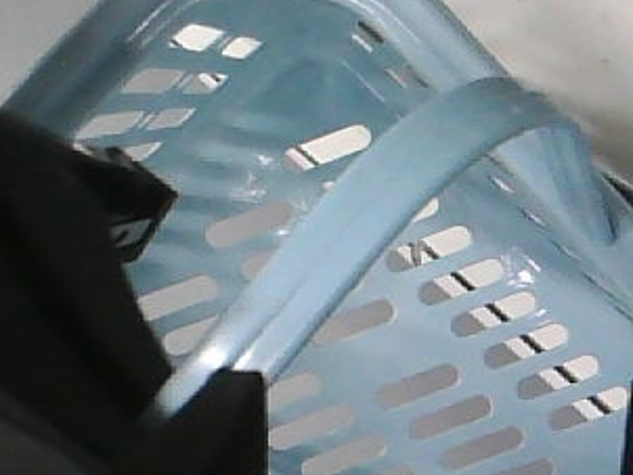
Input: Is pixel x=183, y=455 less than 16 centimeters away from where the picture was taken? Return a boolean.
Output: true
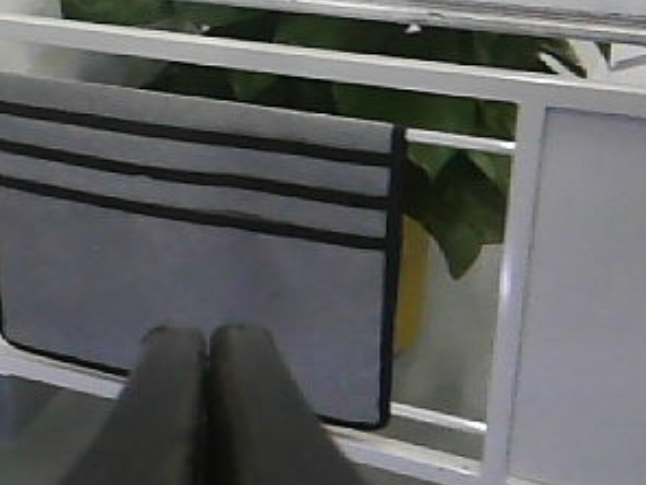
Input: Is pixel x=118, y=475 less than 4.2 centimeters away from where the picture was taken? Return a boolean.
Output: false
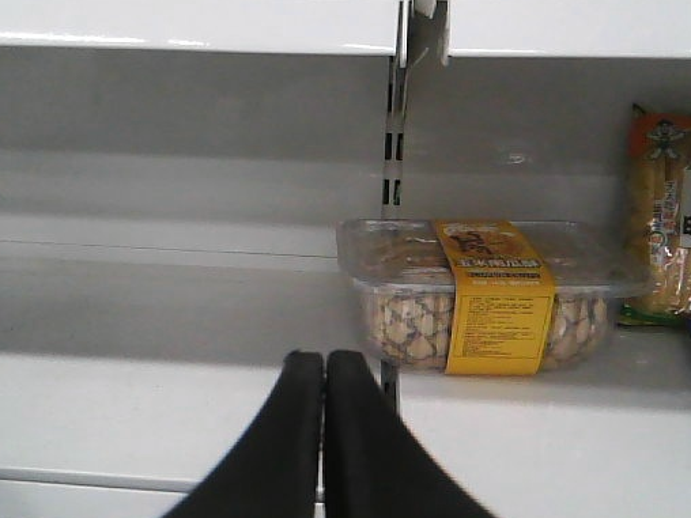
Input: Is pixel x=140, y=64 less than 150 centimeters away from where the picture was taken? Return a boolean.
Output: true
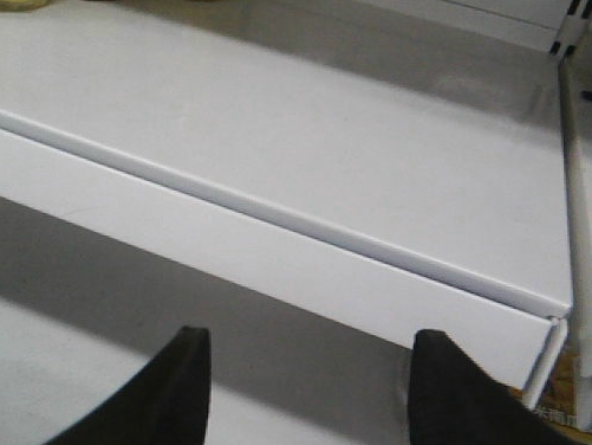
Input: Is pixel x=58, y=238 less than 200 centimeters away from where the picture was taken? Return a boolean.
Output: true
